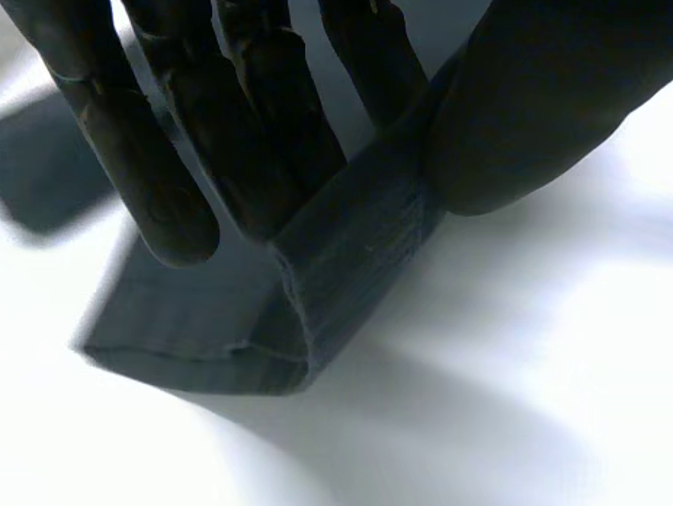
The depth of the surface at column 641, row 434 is 18.2 centimeters.
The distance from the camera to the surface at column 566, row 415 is 19.4 centimeters.
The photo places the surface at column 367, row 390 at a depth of 22.5 centimeters.
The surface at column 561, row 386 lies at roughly 20.1 centimeters from the camera.
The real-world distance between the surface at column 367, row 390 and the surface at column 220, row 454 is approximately 6.6 centimeters.
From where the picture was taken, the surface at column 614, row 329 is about 20.7 centimeters away.
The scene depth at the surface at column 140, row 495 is 23.4 centimeters.
